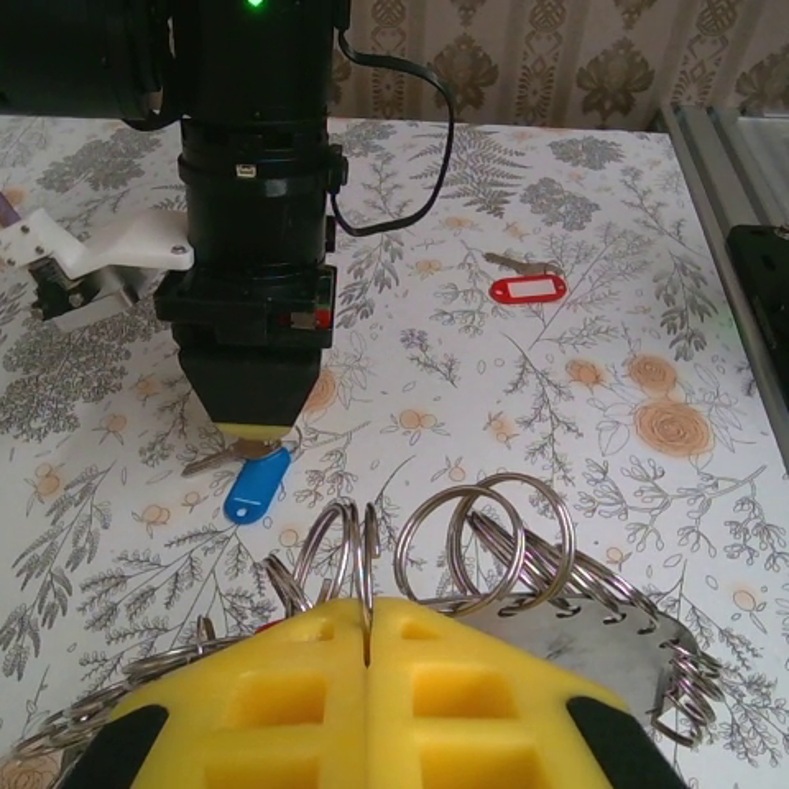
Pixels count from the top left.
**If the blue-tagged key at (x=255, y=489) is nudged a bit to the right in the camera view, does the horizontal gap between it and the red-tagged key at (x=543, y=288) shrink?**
yes

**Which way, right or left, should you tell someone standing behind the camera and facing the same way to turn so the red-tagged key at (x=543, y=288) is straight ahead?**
right

